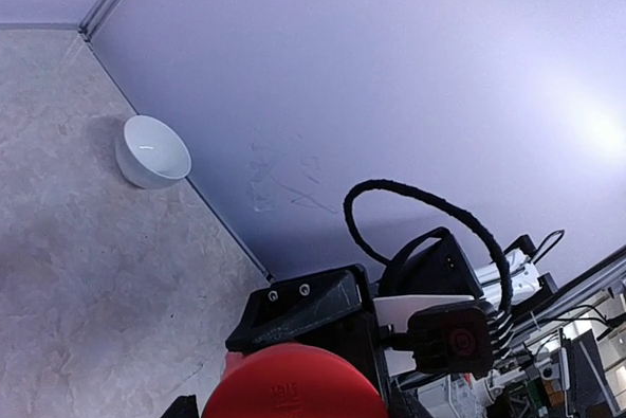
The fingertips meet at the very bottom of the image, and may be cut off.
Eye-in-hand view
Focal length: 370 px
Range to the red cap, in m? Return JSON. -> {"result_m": 0.085}
